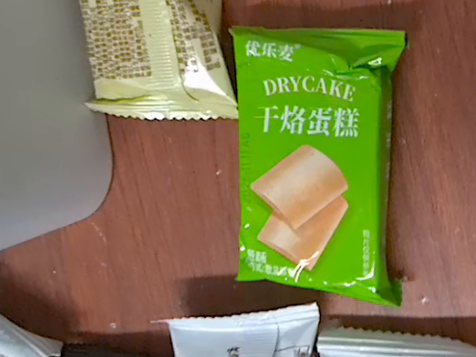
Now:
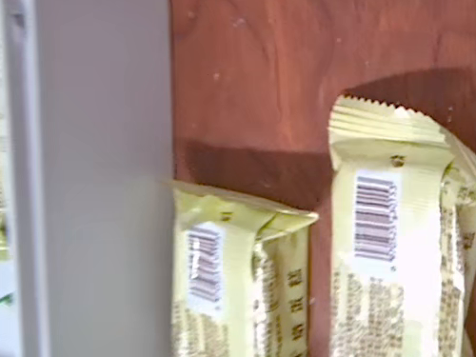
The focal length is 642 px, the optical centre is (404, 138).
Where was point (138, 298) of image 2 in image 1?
out of view
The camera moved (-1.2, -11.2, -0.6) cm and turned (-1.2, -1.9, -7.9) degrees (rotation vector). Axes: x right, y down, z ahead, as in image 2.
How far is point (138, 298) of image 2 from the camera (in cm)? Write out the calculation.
Same point in image 1: out of view, so can't triangulate
Depth ≈ 19.8 cm
